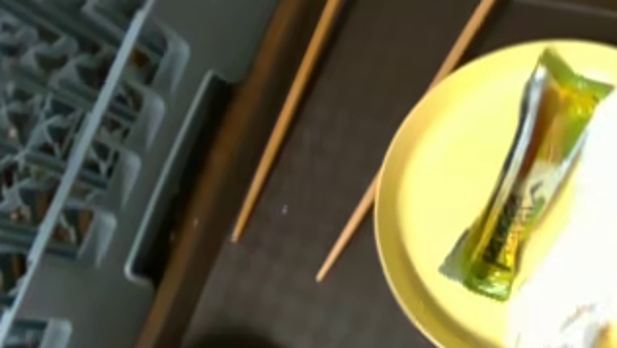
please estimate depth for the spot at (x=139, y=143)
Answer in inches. 16.0 inches
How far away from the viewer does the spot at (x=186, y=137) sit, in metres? 0.433 metres
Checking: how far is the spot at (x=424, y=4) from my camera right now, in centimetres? 40.7 centimetres
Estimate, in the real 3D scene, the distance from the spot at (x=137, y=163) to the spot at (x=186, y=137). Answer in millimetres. 41 millimetres
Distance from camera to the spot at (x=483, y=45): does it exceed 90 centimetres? No
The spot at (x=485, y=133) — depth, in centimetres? 35.8 centimetres
